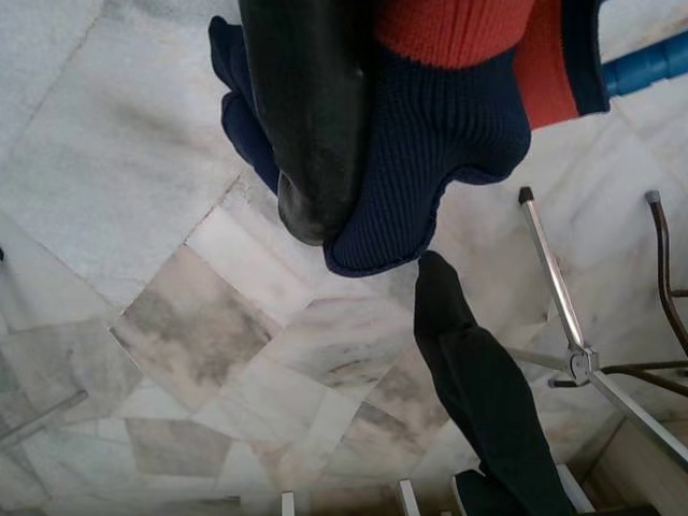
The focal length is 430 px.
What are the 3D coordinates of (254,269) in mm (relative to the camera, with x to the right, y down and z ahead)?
(-188, 6, 909)

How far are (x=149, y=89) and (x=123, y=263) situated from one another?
1.148 ft

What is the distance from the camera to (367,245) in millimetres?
74

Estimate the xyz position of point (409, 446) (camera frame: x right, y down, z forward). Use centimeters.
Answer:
(20.4, 55.6, 131.9)

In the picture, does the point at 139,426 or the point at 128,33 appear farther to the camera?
the point at 139,426

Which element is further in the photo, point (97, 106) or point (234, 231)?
point (234, 231)

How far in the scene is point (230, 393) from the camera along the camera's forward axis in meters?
1.09

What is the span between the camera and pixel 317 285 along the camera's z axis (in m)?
0.95

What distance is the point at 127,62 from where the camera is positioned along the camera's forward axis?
684mm

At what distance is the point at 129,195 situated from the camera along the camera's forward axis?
79.3 cm

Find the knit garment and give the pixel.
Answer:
(452,119)

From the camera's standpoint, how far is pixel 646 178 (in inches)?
36.41

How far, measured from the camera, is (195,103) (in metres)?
0.73

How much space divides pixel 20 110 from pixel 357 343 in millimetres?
804

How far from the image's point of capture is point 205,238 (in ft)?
2.81

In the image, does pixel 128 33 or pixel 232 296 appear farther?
pixel 232 296

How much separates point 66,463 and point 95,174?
836mm

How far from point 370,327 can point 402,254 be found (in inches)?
38.37
